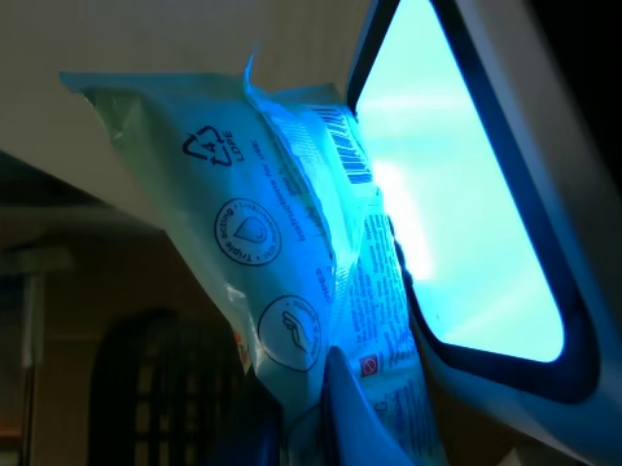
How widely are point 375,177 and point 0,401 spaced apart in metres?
1.024

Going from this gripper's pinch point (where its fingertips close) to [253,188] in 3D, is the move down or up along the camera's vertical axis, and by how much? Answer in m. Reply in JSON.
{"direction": "up", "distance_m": 0.044}

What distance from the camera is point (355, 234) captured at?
0.106 metres

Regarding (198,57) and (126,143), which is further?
(198,57)

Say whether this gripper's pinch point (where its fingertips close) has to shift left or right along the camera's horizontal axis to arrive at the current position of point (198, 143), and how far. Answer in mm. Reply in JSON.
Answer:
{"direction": "left", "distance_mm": 19}

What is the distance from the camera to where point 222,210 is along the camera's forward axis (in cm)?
8.4

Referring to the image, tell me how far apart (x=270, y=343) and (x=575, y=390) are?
0.168 feet

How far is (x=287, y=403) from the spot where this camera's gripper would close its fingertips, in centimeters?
1.8

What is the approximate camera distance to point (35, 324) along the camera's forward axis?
2.769 ft

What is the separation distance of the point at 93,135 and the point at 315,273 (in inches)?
11.71

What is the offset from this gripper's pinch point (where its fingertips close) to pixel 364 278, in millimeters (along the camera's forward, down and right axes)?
(11, -23, 18)

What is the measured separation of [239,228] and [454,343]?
0.065 meters

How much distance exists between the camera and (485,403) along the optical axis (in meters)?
0.101

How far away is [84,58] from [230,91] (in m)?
0.169

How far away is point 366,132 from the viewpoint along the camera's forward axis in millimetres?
127

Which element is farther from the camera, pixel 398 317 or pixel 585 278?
pixel 398 317

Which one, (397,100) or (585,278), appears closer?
(585,278)

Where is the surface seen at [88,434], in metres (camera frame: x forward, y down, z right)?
(0.838, 0.414, -0.456)

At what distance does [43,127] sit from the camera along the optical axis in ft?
0.994

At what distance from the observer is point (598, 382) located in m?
0.063

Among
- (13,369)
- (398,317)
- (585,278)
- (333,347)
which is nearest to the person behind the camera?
(585,278)

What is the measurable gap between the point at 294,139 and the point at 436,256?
0.153 feet

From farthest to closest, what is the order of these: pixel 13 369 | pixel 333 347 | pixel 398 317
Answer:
pixel 13 369, pixel 398 317, pixel 333 347

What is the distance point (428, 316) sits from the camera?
0.123m

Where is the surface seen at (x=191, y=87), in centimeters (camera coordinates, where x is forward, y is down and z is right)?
(9.6, -3.4, -2.8)

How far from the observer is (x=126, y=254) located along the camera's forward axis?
0.875 metres

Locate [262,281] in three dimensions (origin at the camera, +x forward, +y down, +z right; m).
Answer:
(0.083, 0.010, -0.010)
